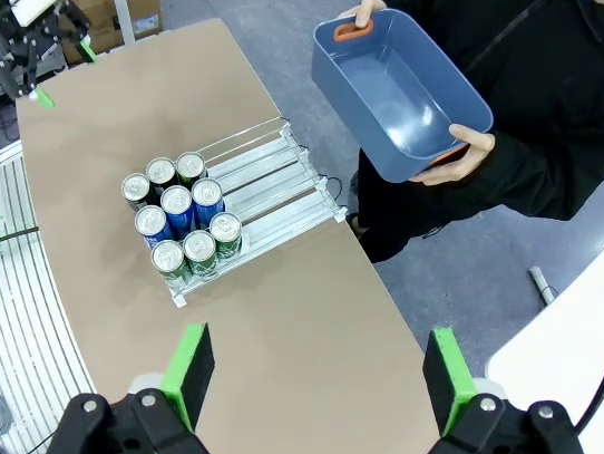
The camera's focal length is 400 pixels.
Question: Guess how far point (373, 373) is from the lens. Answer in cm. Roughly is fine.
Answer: 73 centimeters

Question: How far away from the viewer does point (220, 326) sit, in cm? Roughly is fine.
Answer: 72 centimeters

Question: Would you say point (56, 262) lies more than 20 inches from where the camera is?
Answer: yes

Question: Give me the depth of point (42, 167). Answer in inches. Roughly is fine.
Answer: 30 inches

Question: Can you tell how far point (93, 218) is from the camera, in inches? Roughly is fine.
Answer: 29 inches

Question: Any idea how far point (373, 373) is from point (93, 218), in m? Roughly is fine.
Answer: 0.64 meters

